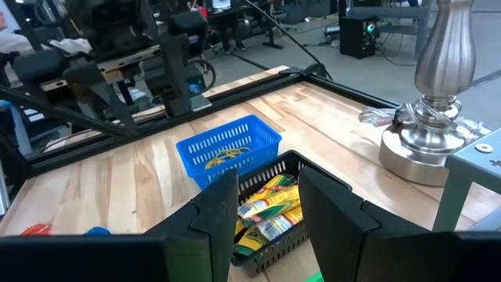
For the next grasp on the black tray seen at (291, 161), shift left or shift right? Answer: Right
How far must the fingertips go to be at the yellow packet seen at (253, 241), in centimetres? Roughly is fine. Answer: Around 21 cm
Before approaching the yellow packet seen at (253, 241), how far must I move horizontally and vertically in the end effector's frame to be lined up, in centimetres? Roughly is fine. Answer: 1 cm left, 16 cm down
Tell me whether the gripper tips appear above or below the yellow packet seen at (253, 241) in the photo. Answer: Above
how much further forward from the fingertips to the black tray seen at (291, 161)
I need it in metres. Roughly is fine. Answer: Around 0.24 m
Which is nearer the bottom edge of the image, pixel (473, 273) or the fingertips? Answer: Pixel (473, 273)
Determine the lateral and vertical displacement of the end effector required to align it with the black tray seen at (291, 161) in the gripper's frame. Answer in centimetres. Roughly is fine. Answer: 5 cm right, 10 cm down
